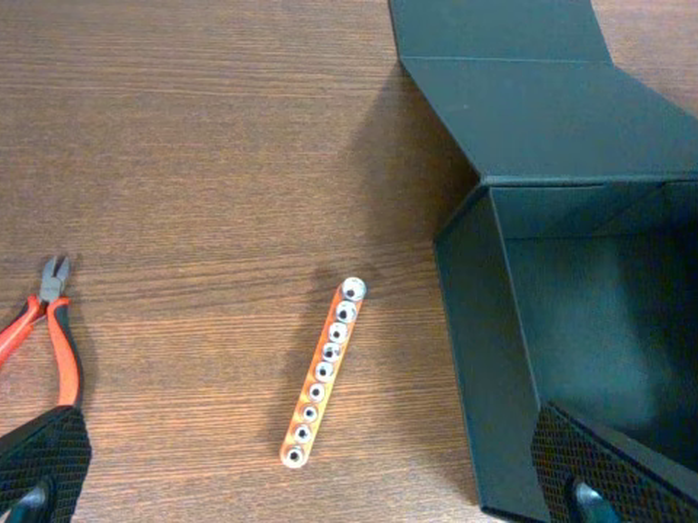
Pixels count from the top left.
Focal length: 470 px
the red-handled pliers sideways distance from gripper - Left by 16.2 cm
